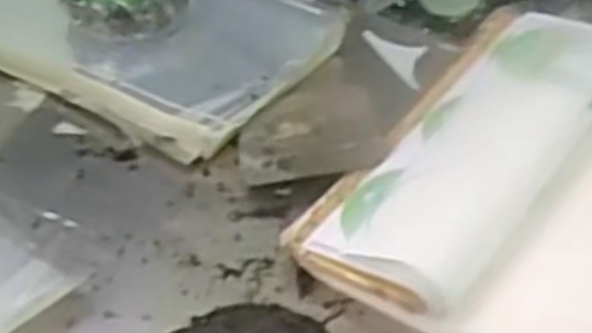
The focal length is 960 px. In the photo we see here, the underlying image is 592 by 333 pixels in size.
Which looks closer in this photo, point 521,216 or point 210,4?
point 521,216

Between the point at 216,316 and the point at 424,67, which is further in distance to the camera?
the point at 424,67

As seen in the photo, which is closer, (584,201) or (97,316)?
(97,316)

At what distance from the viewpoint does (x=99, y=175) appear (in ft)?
3.50

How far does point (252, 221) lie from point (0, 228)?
0.26m

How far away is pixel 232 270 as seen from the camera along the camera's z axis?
95.5 cm

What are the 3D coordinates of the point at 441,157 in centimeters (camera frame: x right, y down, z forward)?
(14.7, -0.9, 98.9)

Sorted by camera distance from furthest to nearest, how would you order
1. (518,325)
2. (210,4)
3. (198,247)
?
(210,4), (198,247), (518,325)

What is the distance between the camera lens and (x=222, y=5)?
1.20 meters

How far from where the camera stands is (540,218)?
0.97m

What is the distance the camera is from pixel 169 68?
1.19 meters

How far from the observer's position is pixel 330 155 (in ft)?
3.39

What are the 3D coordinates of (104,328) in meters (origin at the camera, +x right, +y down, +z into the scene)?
(-0.180, 0.153, 0.893)

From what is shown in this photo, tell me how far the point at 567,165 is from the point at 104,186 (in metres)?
0.50

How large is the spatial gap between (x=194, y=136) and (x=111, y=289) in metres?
0.22

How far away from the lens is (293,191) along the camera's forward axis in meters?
1.04

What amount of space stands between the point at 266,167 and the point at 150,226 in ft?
0.45

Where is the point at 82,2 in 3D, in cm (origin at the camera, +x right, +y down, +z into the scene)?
(-25.6, -19.7, 115.1)

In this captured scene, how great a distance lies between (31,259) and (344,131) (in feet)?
1.18

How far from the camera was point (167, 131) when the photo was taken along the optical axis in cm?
109.2

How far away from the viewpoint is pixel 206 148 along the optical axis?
107.2 centimetres

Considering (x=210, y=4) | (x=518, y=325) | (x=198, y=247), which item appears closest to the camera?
(x=518, y=325)

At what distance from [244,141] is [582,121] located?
1.188 ft
